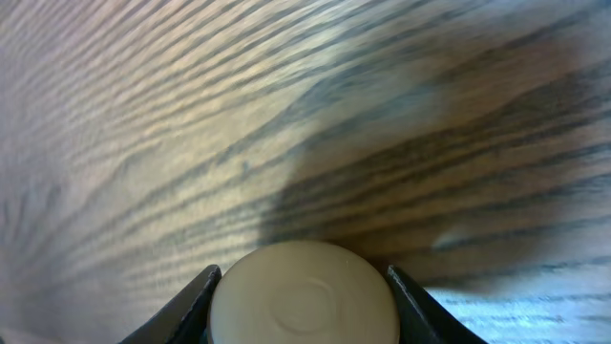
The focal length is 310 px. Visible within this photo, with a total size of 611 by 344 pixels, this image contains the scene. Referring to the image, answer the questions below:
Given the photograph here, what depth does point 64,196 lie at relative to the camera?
0.181m

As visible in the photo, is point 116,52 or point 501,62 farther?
point 116,52

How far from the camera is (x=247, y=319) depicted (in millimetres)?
74

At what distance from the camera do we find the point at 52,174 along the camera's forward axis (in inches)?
7.07

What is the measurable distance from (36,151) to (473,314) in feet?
0.757

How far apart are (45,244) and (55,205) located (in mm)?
47

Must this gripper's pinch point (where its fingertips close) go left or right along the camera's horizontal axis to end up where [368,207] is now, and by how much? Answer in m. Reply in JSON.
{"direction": "right", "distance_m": 0.020}

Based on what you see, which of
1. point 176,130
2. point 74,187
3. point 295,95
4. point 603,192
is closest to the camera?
point 603,192

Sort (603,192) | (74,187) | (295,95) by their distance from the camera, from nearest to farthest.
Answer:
(603,192) < (295,95) < (74,187)

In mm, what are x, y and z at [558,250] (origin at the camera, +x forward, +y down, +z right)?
(77, 20, 64)

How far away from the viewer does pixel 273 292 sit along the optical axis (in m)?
0.077

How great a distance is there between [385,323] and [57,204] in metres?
0.205

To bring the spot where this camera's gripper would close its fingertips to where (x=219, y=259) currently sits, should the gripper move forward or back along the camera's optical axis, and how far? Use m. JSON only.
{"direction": "forward", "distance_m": 0.041}

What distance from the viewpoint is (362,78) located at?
0.085 m

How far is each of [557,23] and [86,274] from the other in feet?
0.846

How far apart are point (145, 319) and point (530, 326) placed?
19.1 cm

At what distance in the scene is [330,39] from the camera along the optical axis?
0.086 m

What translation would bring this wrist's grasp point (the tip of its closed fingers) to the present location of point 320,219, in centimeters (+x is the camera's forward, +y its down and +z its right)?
(1.1, -1.8, 0.6)

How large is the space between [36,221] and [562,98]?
282mm

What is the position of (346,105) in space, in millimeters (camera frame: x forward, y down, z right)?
(90, -19, 13)

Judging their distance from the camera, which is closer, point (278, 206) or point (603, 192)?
point (603, 192)

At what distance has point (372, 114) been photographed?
0.087 meters

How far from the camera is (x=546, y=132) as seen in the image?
0.232 ft

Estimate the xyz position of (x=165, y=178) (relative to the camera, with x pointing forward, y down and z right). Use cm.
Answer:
(13.5, 0.3, -6.0)

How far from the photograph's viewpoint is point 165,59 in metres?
0.115

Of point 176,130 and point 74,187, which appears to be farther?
point 74,187

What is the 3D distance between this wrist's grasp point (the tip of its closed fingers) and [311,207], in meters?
0.025
